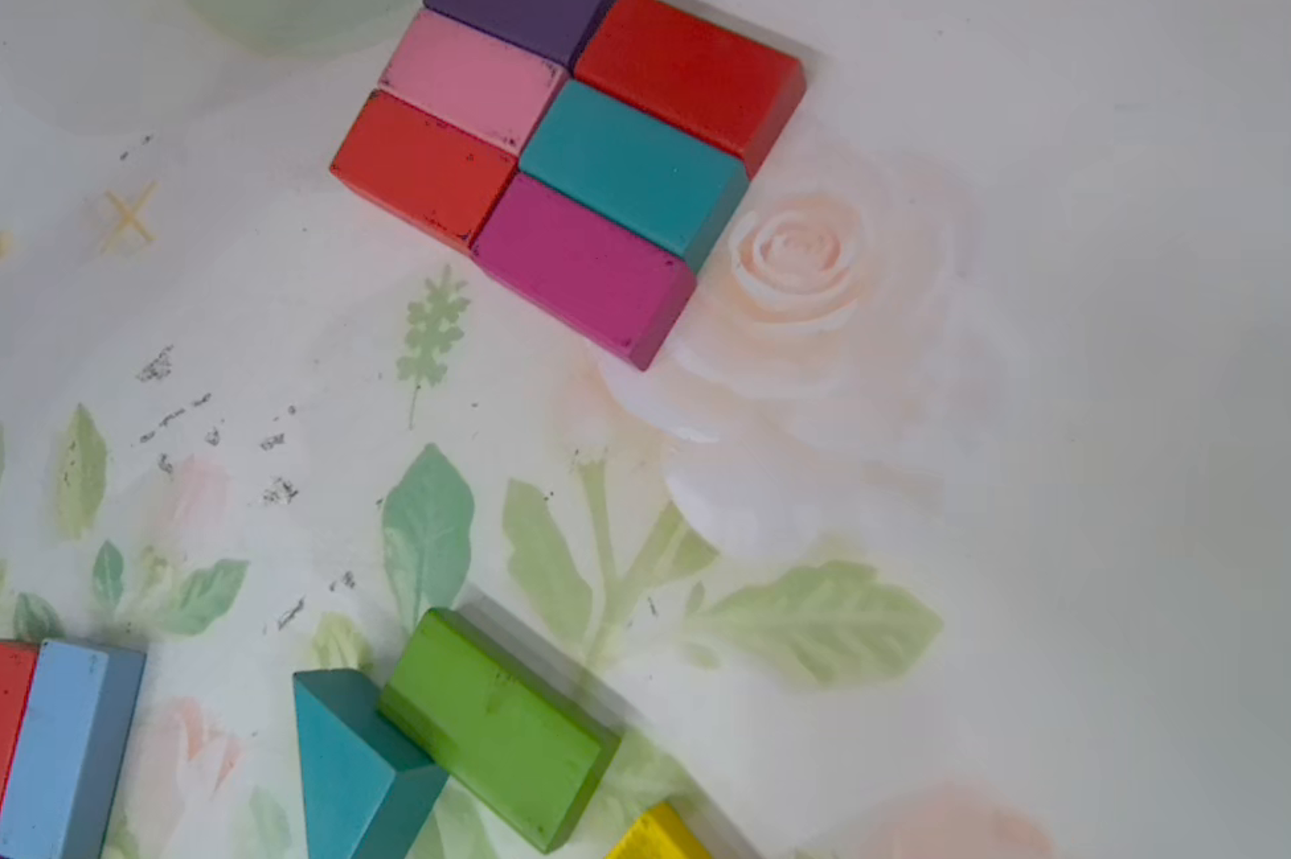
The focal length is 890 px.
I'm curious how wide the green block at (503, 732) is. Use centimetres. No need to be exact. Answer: 3 cm
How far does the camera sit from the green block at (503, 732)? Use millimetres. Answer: 225 mm
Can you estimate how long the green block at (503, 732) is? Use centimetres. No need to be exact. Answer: 6 cm
